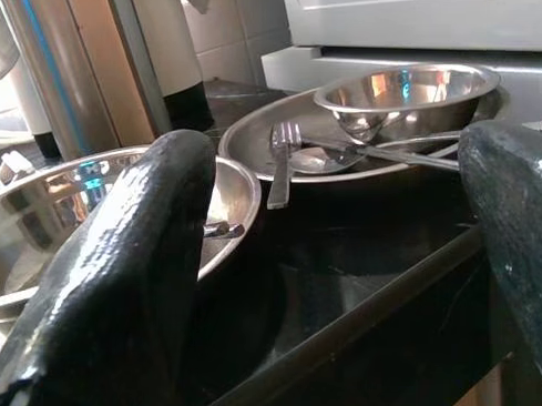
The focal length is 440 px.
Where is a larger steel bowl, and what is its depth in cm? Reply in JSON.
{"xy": [412, 112], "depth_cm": 25.8}
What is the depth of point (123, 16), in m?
0.393
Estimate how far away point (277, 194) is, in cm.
21.5
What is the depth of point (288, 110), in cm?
37.2
